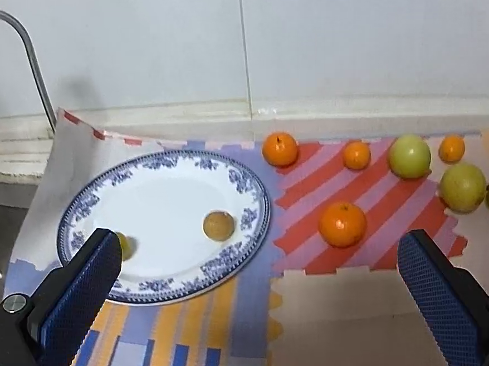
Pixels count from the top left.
Compared to 0.02 m, is the large orange seen at (342, 223) wider? Answer yes or no. -> yes
Compare the depth of the blue-and-white plate seen at (159, 198) and the large orange seen at (342, 223). Which is farther? -> blue-and-white plate
How far off is the green apple seen at (410, 152) from whoever took this picture? (Unit: m) Digits only. -> 0.346
